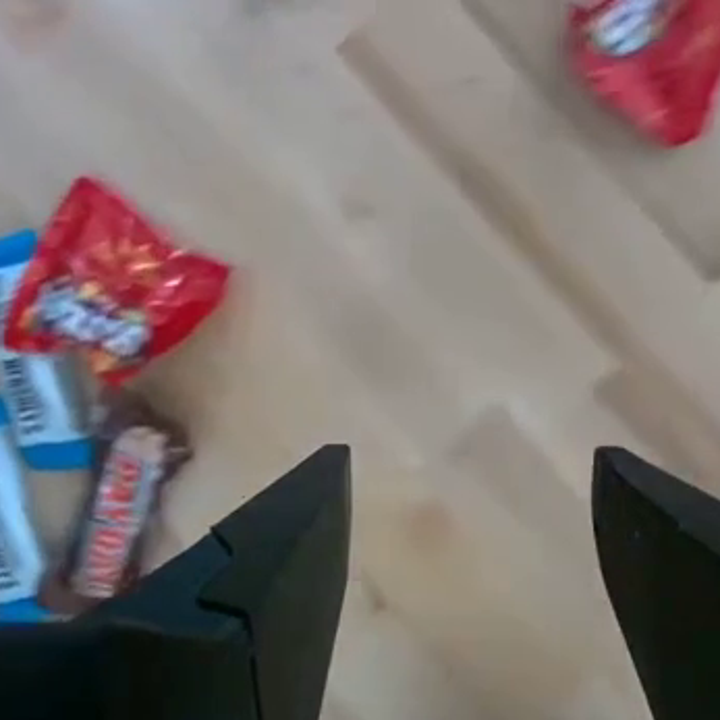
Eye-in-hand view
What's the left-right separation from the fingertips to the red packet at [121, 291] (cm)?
Left 11.9 centimeters

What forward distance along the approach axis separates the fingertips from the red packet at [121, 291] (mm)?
Approximately 140 millimeters

